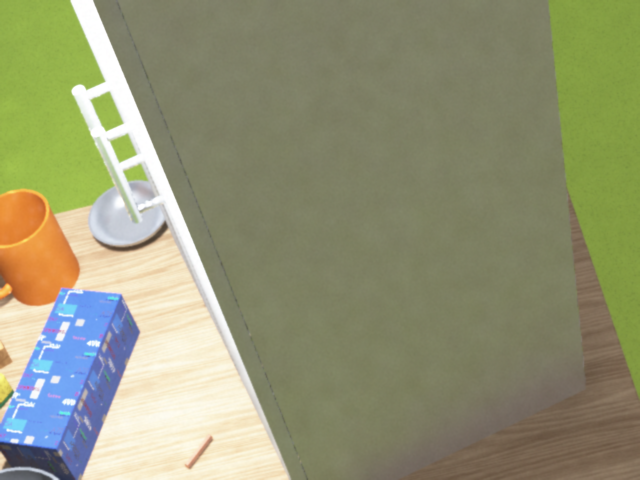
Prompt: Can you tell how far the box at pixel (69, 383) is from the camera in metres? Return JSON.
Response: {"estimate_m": 1.48}

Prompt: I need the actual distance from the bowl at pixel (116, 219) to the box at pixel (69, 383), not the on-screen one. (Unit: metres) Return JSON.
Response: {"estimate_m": 0.29}

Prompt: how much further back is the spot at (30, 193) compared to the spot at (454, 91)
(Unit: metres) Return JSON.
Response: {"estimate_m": 0.55}

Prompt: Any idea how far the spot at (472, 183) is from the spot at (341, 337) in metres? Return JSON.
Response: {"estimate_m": 0.18}

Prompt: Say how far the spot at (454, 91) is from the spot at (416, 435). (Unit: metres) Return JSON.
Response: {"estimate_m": 0.42}

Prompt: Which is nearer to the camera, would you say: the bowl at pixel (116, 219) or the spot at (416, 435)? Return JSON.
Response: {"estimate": "spot at (416, 435)"}

